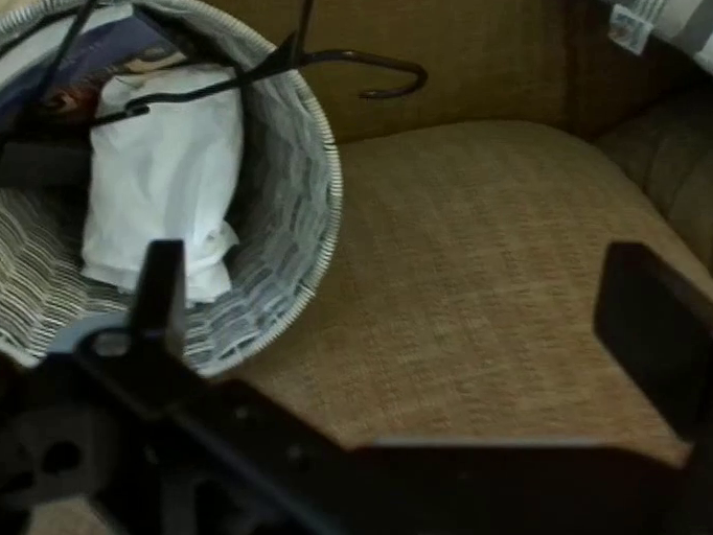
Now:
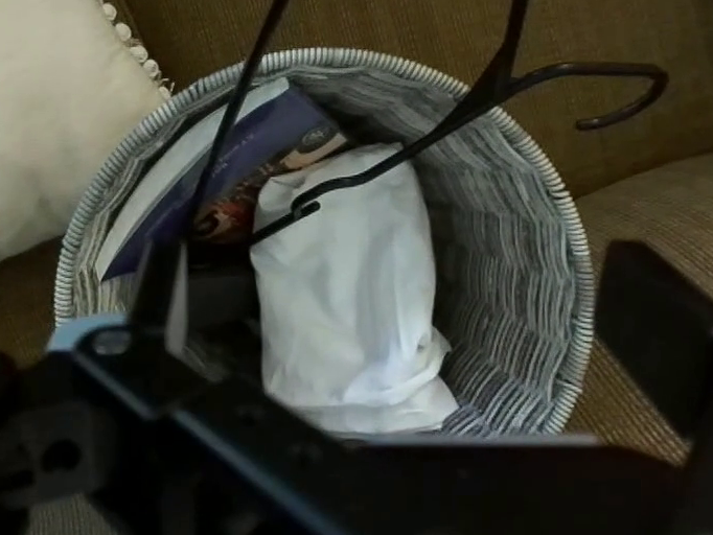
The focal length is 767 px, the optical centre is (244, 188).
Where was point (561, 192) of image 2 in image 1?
[331, 145]
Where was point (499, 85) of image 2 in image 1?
[293, 56]
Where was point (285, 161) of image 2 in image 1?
[129, 65]
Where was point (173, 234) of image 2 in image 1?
[21, 109]
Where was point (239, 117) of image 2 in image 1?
[86, 29]
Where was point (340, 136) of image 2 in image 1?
[179, 53]
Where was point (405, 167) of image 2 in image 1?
[229, 92]
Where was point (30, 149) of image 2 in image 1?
out of view
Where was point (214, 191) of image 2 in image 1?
[62, 80]
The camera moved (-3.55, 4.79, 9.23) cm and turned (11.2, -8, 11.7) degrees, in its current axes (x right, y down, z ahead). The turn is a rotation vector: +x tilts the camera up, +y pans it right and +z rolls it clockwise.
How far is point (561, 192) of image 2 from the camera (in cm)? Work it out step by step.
In image 1: (331, 145)
Lens distortion: small
With the camera's turn undone = (331, 145) rotated by (-11.2, 8, -11.7) degrees = (447, 267)
Disparity in x = 447 - 561 = -114 px
Pixels from centre = 447 - 244 = 203 px
Depth = (focal length · move right - pixels from centre · move ahead) / disparity = (767 · (-3.55) - 203 · 9.23) / (-114) = (-2722.85 - 1873.69) / (-114) = -4596.54 / (-114) = 40.3 cm
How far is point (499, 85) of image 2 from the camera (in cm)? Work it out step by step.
In image 1: (293, 56)
Lens distortion: small
With the camera's turn undone = (293, 56) rotated by (-11.2, 8, -11.7) degrees = (387, 187)
Disparity in x = 387 - 499 = -112 px
Pixels from centre = 387 - 244 = 143 px
Depth = (focal length · move right - pixels from centre · move ahead) / disparity = (767 · (-3.55) - 143 · 9.23) / (-112) = (-2722.85 - 1319.89) / (-112) = -4042.74 / (-112) = 36.1 cm
